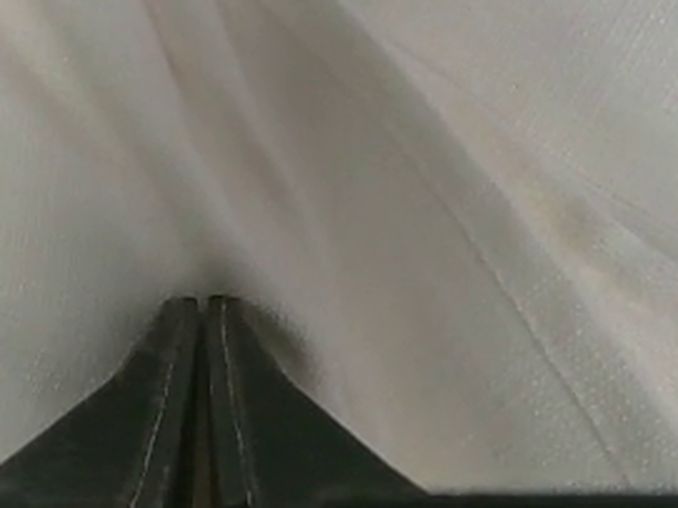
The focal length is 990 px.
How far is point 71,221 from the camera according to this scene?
0.14 metres

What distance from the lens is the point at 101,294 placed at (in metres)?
0.15

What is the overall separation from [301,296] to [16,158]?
47 millimetres

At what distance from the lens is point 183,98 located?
0.14 m

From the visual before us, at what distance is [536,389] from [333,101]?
5.1 cm

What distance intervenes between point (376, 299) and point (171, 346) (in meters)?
0.04

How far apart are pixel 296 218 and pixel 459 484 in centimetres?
4.7

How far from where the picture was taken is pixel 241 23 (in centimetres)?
14.0

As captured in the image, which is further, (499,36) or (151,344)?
(499,36)

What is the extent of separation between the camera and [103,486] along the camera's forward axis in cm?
7.9

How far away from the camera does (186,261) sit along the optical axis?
0.14 meters

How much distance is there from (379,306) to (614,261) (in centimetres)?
3.5

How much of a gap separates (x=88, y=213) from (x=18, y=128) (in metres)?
0.02

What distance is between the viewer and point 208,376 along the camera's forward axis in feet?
0.36

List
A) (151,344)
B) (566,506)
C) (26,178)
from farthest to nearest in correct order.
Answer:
(26,178)
(151,344)
(566,506)

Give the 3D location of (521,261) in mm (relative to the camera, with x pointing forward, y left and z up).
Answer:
(146, -26, -1)

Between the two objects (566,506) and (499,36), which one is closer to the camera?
(566,506)

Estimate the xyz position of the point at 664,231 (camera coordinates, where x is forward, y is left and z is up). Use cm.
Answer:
(15.1, -4.7, 0.4)

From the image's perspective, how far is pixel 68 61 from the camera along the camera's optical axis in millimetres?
139

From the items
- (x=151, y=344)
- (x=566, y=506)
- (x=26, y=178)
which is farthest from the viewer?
(x=26, y=178)

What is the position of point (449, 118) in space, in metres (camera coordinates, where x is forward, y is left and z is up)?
(0.145, -0.016, 0.020)

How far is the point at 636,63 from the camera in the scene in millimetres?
147

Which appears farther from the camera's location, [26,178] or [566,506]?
[26,178]
